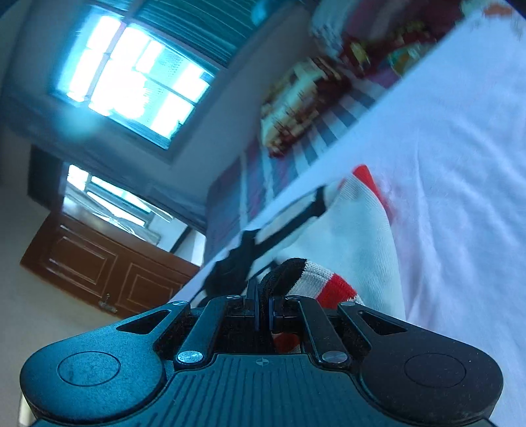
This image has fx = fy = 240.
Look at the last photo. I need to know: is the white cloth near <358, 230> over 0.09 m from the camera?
yep
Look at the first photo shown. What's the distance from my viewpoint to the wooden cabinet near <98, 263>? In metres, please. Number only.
1.96
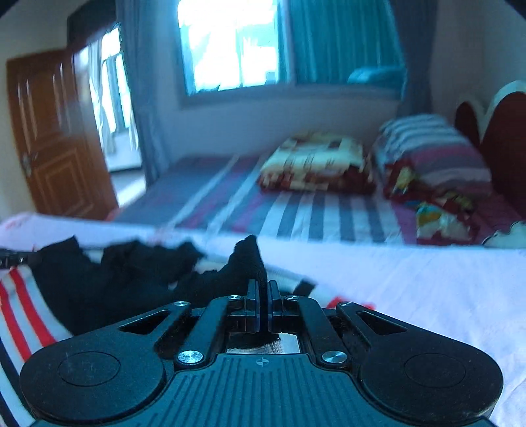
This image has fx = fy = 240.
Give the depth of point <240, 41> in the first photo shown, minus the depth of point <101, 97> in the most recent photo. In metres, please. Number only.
-1.35
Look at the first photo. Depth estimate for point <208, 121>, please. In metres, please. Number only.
1.60
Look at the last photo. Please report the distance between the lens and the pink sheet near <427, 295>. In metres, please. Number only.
0.18
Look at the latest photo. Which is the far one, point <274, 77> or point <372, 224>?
point <274, 77>
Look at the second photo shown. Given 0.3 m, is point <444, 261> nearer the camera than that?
yep
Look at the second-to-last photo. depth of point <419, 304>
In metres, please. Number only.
0.14
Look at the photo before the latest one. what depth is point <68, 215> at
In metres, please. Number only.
1.92
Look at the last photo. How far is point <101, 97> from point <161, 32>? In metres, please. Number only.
2.24
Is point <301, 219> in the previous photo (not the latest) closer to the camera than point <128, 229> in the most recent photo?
yep
